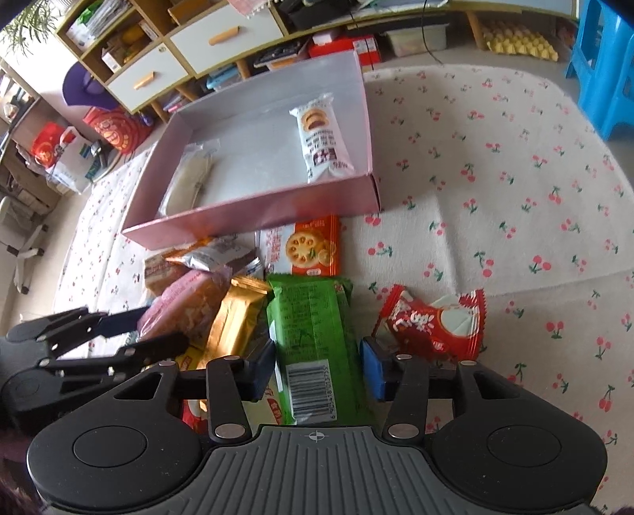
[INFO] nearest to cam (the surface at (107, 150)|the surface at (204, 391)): the surface at (204, 391)
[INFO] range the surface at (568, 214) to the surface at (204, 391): 0.25 meters
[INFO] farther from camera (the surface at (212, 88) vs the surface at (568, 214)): the surface at (212, 88)
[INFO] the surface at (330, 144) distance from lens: 0.22 meters
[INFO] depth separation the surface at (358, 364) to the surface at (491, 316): 0.03 meters
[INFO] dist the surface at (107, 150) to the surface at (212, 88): 0.81 meters
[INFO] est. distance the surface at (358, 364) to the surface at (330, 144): 0.17 meters
